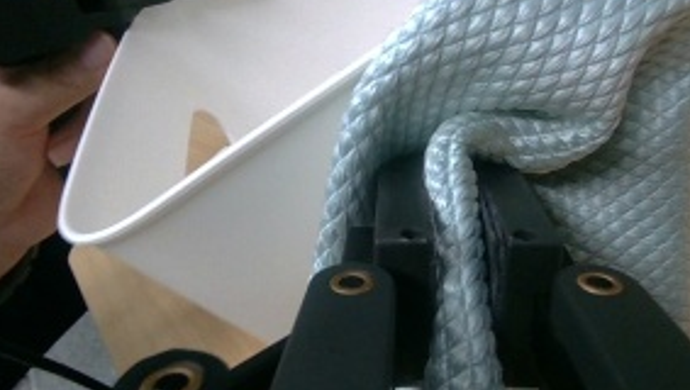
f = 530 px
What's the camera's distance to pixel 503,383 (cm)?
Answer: 7.8cm
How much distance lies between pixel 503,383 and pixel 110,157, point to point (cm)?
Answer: 14.7cm
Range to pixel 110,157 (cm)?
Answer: 17.9cm
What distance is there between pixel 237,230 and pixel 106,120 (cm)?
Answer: 8.5cm
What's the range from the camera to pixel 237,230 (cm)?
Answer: 13.3cm
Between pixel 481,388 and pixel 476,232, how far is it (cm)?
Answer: 2.4cm
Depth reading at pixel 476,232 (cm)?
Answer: 8.4cm
